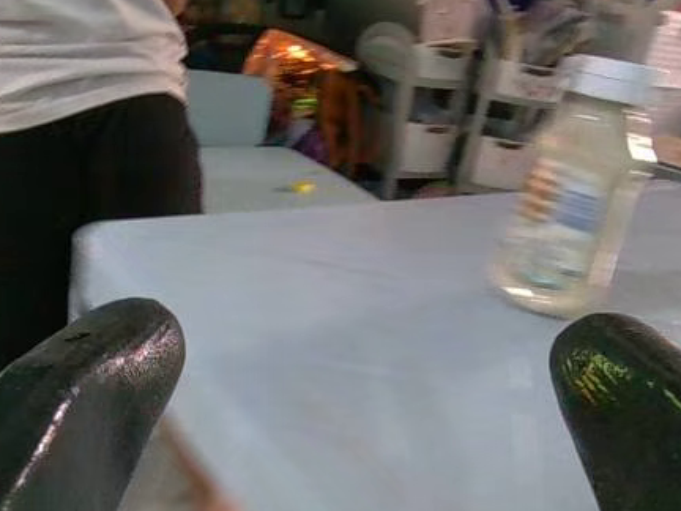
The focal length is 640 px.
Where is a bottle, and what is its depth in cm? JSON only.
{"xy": [554, 265], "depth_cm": 34.8}
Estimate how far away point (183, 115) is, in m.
0.80
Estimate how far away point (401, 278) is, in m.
0.38
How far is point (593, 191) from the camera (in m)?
0.33
